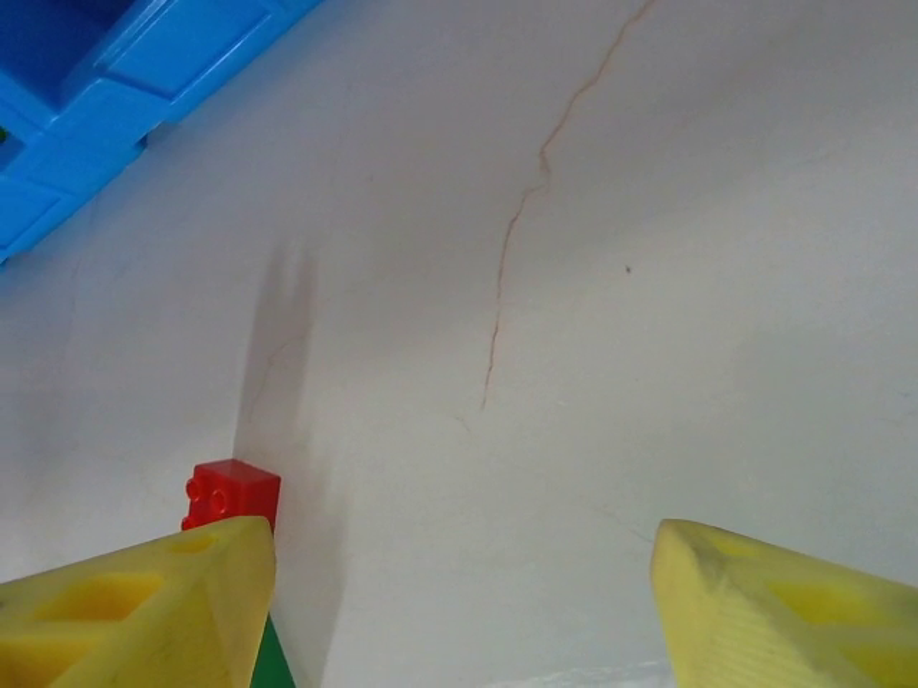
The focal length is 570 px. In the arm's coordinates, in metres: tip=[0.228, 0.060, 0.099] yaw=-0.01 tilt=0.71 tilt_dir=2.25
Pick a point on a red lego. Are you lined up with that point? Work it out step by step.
Red lego: pixel (230, 495)
Where the gripper would land if lowered straight down: (602, 471)
Offset right in the picture ~ -0.142 m
Offset up in the picture ~ -0.018 m
Picture right, in the arm's axes = (cos(yaw), sin(yaw)) = (cos(-0.01), sin(-0.01)) = (1.000, -0.010)
Picture up, in the arm's axes = (-sin(yaw), cos(yaw)) = (0.010, 1.000)
Move = offset right * picture right + offset up * picture up = -0.142 * (1.000, -0.010) + (-0.018) * (0.010, 1.000) = (-0.142, -0.017) m
Target = tip + move = (0.228, 0.060) + (-0.142, -0.017) = (0.086, 0.043) m
Length of the move = sqrt((-0.142)**2 + (-0.017)**2) = 0.143 m
Lined up (within 0.02 m)? 0.143 >= 0.02, so no
